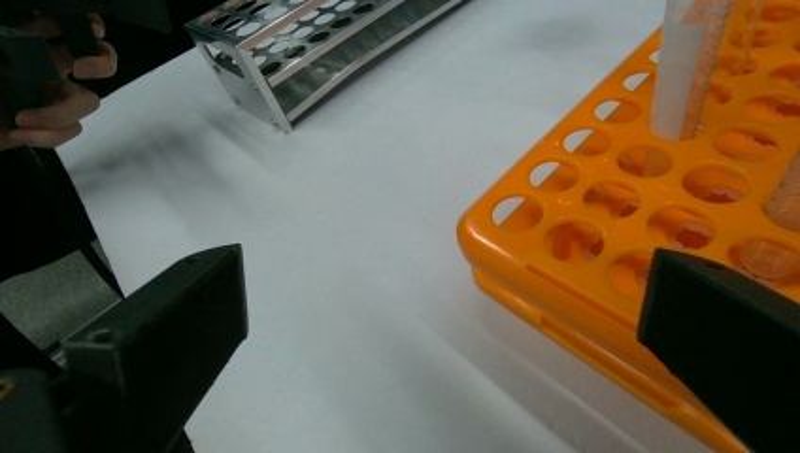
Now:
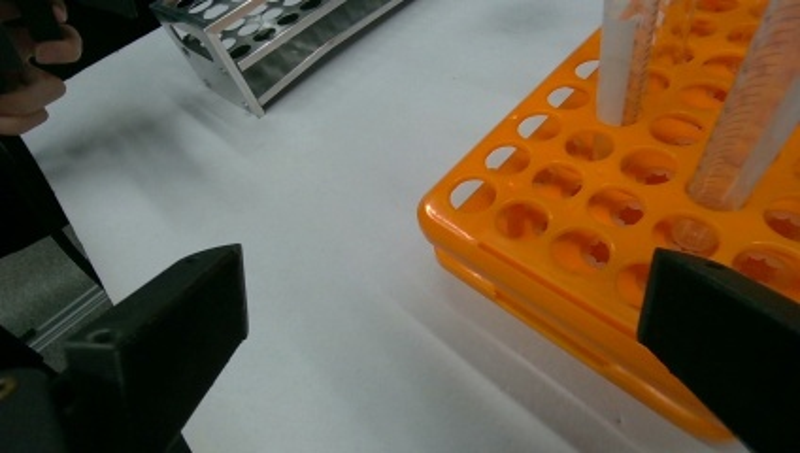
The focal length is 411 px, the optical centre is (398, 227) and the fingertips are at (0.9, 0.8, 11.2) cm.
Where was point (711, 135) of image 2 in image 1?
[797, 148]
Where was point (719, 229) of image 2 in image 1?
out of view
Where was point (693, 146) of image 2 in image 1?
[768, 161]
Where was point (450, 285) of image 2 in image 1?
[488, 310]
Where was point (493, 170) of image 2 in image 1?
[536, 188]
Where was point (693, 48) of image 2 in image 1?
[755, 58]
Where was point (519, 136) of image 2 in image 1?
[565, 151]
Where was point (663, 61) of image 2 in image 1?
[721, 73]
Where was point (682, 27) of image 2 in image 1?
[742, 37]
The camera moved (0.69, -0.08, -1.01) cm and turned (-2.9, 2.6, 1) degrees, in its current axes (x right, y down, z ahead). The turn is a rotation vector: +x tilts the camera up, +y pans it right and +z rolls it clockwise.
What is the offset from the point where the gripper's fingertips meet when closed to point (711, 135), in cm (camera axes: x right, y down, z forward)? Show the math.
Match in image 1: (797, 148)
Lens distortion: small
Without the rotation = (797, 148) rotated by (2.9, -2.6, -1) degrees = (765, 123)
Shift in x = 765 − 711 = 54 px
Pixels from centre = 765 − 398 = 367 px
Depth = (focal length × move right − pixels from centre × move ahead) / shift = (411 × 0.69 − 367 × (-1.01)) / 54 = (283.59 − (-370.67)) / 54 = 654.26 / 54 = 12.1 cm
Right of the camera = (x − centre x) × depth / focal length = (711 − 398) × 12.1 / 411 = 9.2 cm
Down from the camera = (y − centre y) × depth / focal length = (135 − 227) × 12.1 / 411 = -2.7 cm
Offset = (right, down, depth) − fingertips = (9.2, -2.7, 12.1) − (0.9, 0.8, 11.2) = (8.3, -3.5, 0.9) cm
Is that point where the fingertips would close? no
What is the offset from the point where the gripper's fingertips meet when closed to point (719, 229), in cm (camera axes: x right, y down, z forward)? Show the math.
Match in image 1: out of view, so can't triangulate
Estimated depth ≈ 12.7 cm
Right of the camera ≈ 10.1 cm
Down from the camera ≈ 0.0 cm
Offset = (right, down, depth) − fingertips = (10.1, 0.0, 12.7) − (0.9, 0.8, 11.2) = (9.2, -0.8, 1.5) cm
Is that point where the fingertips would close? no
